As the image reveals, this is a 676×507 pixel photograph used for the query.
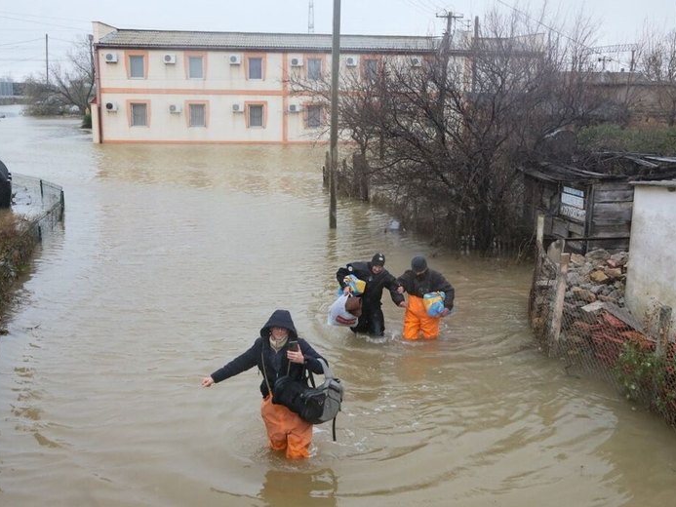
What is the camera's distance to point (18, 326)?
1109 centimetres

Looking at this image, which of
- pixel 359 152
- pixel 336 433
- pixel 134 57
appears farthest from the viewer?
pixel 134 57

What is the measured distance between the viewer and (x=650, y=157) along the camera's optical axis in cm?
1468

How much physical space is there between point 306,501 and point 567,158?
11607 millimetres

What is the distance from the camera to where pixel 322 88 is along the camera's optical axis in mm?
34037

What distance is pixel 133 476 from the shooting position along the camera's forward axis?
661cm

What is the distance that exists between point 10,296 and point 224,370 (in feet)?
24.7

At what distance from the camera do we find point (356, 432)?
753 cm

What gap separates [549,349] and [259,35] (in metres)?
39.8

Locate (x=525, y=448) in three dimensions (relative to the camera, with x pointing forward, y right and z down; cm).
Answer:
(718, 188, 196)

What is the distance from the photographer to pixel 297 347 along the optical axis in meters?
6.48

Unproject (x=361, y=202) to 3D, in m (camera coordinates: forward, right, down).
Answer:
(24.00, 0.78, -1.71)

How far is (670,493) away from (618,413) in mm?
1608

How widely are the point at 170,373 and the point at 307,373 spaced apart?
3077mm

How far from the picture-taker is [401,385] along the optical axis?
8.82 meters

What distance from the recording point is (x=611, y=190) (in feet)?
44.3

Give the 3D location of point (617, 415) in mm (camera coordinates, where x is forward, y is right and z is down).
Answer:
(7790, 3043, 1765)

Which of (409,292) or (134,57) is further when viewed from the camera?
(134,57)

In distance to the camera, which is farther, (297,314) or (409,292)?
(297,314)

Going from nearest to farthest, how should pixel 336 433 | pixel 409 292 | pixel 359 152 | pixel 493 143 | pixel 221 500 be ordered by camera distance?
1. pixel 221 500
2. pixel 336 433
3. pixel 409 292
4. pixel 493 143
5. pixel 359 152

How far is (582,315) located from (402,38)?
38541mm

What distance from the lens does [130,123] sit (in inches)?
1710

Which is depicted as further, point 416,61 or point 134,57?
point 134,57
